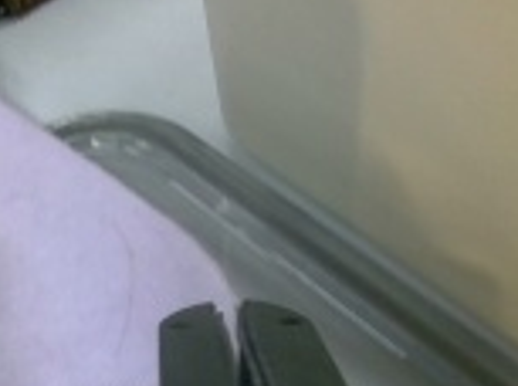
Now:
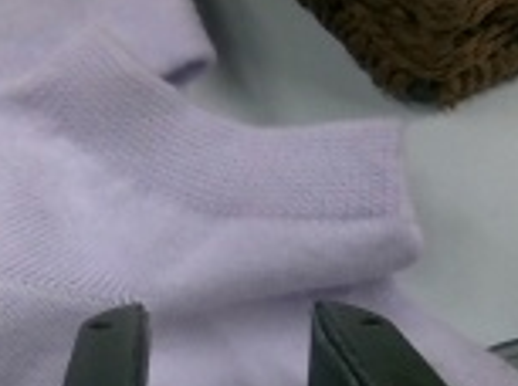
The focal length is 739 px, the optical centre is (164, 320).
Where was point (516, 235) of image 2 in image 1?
[61, 78]
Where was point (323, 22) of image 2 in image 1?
out of view
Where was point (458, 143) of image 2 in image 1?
[27, 36]
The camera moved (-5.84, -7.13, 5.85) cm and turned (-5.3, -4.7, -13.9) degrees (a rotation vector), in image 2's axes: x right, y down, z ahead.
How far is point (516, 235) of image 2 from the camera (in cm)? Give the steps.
Match in image 1: (61, 78)
Lens distortion: small
Corrected for the turn = (61, 78) rotated by (5.3, 4.7, 13.9) degrees = (190, -9)
Parallax in x = 190 − 516 = -326 px
Pixels from centre = 190 − 164 = 26 px
Depth = (focal length × move right − pixels from centre × move ahead) ÷ parallax = (739 × (-5.84) − 26 × 5.85) ÷ (-326) = (-4315.76 − 152.1) ÷ (-326) = -4467.86 ÷ (-326) = 13.7 cm
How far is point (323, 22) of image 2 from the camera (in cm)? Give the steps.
Match in image 1: out of view, so can't triangulate
Depth by eye ≈ 16.2 cm
